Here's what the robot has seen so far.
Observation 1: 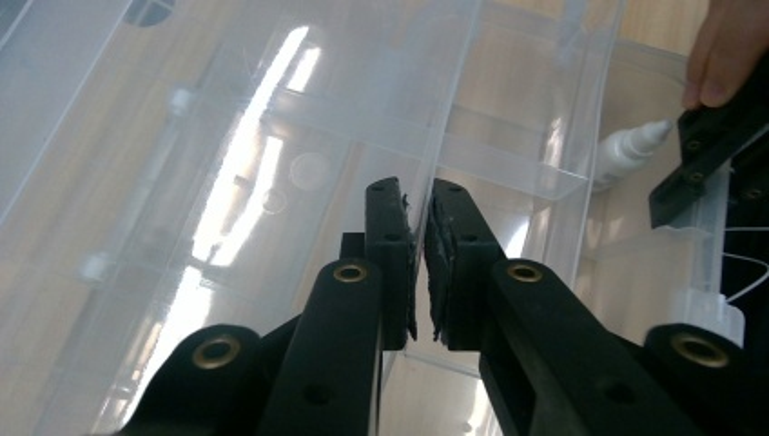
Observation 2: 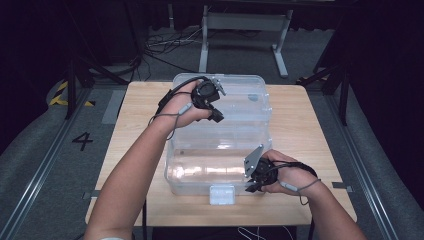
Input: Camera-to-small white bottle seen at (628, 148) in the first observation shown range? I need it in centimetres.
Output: 25
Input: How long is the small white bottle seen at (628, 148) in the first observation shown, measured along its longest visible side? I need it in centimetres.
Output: 6
